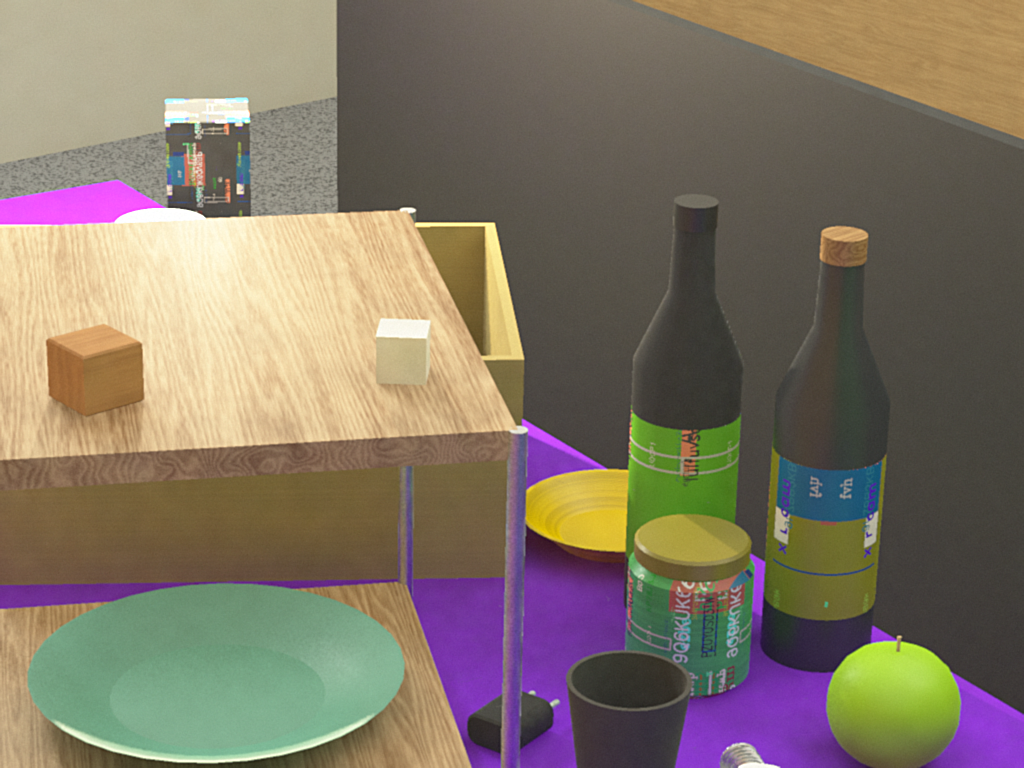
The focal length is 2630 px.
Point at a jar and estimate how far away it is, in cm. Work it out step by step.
Location: (693, 598)
Edges: (627, 602), (751, 610)
Apparent span = sqrt((751 - 627)^2 + (610 - 602)^2) = 124 px
Actual span ≈ 8.2 cm
Depth = focal length * actual span / apparent span = 2630 * 8.2 / 124 = 173.9 cm
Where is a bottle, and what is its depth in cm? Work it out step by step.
Location: (827, 477)
Edges: (811, 671), (846, 227)
Apparent span = sqrt((846 - 811)^2 + (671 - 227)^2) = 445 px
Actual span ≈ 30.6 cm
Depth = focal length * actual span / apparent span = 2630 * 30.6 / 445 = 180.8 cm
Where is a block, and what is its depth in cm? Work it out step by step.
Location: (403, 351)
Edges: (403, 319), (403, 383)
Apparent span = 383 - 319 = 64 px
Actual span ≈ 3.7 cm
Depth = focal length * actual span / apparent span = 2630 * 3.7 / 64 = 152.0 cm
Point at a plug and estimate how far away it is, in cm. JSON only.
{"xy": [490, 721], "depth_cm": 166.7}
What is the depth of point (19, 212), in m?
2.652
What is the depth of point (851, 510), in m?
1.738
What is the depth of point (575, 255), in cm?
256.1
